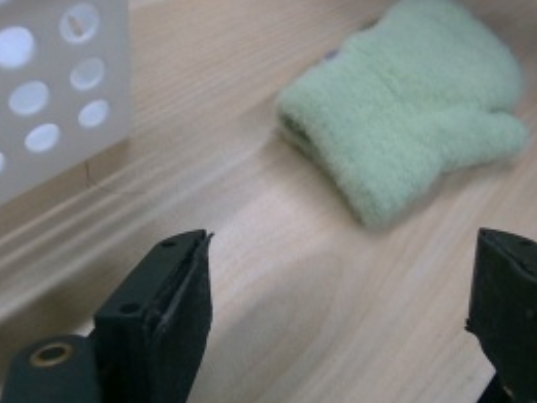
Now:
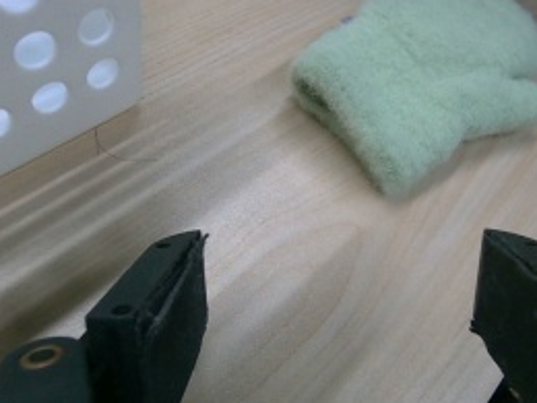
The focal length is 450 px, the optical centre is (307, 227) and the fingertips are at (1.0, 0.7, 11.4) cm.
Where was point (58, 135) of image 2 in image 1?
[50, 170]
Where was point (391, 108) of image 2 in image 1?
[371, 143]
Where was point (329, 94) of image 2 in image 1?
[312, 130]
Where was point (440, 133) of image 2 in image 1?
[419, 167]
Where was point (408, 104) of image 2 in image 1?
[388, 139]
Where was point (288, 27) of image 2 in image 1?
[274, 59]
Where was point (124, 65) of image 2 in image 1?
[115, 104]
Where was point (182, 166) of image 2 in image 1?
[170, 198]
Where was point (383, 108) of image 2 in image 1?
[364, 143]
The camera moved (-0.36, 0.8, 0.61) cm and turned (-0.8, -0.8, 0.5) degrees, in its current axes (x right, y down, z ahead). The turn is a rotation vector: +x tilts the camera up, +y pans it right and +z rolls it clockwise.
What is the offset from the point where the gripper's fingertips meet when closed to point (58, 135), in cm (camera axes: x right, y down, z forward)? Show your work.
In image 1: (50, 170)
Lens distortion: small
With the camera's turn undone = (50, 170) rotated by (0.8, 0.8, -0.5) degrees = (57, 166)
Disparity in y = 166 - 135 = 31 px
Pixels from centre = 166 - 227 = -61 px
Depth = (focal length * move down - pixels from centre * move ahead) / disparity = (450 * 0.8 - (-61) * 0.61) / 31 = (360 - (-37.21)) / 31 = 397.21 / 31 = 12.8 cm
Right of the camera = (x - centre x) * depth / focal length = (58 - 307) * 12.8 / 450 = -7.1 cm
Down from the camera = (y - centre y) * depth / focal length = (135 - 227) * 12.8 / 450 = -2.6 cm
From the fingertips = (right, down, depth) - fingertips = (-7.1, -2.6, 12.8) - (1.0, 0.7, 11.4) = (-8.1, -3.3, 1.4) cm
Would the fingertips close on that exact spot? no
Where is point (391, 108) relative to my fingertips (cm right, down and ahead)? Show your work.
In image 1: (371, 143)
Lens distortion: small
With the camera's turn undone = (371, 143) rotated by (0.8, 0.8, -0.5) degrees = (377, 136)
Disparity in y = 136 - 108 = 28 px
Pixels from centre = 136 - 227 = -91 px
Depth = (focal length * move down - pixels from centre * move ahead) / disparity = (450 * 0.8 - (-91) * 0.61) / 28 = (360 - (-55.51)) / 28 = 415.51 / 28 = 14.8 cm
Right of the camera = (x - centre x) * depth / focal length = (391 - 307) * 14.8 / 450 = 2.8 cm
Down from the camera = (y - centre y) * depth / focal length = (108 - 227) * 14.8 / 450 = -3.9 cm
From the fingertips = (right, down, depth) - fingertips = (2.8, -3.9, 14.8) - (1.0, 0.7, 11.4) = (1.8, -4.6, 3.4) cm
Would the fingertips close on that exact spot? no
